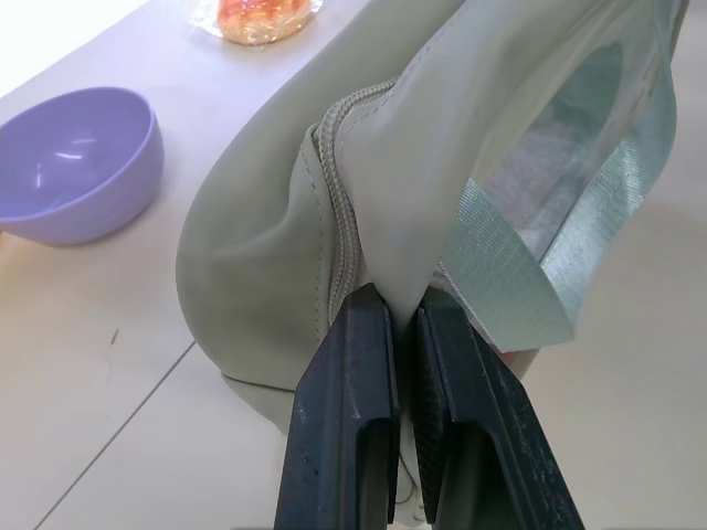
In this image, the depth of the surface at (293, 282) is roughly 10.8 cm.
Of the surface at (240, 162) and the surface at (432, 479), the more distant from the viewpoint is the surface at (240, 162).
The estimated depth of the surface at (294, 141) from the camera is 10.9 cm.
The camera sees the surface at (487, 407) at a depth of 6.2 cm.
